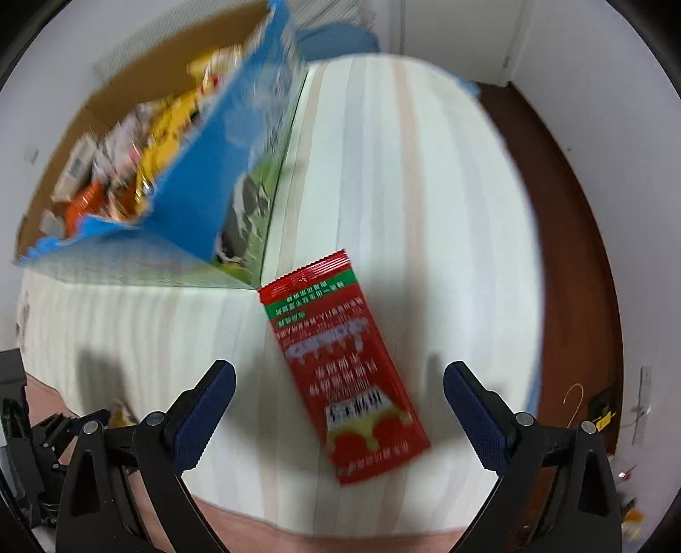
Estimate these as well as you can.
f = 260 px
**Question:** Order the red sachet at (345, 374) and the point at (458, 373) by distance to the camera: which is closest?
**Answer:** the point at (458, 373)

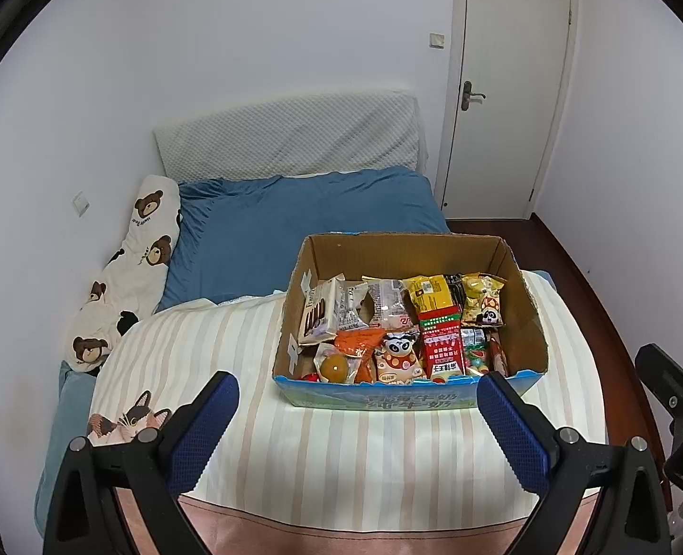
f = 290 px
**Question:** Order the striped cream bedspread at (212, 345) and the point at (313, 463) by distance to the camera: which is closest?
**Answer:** the point at (313, 463)

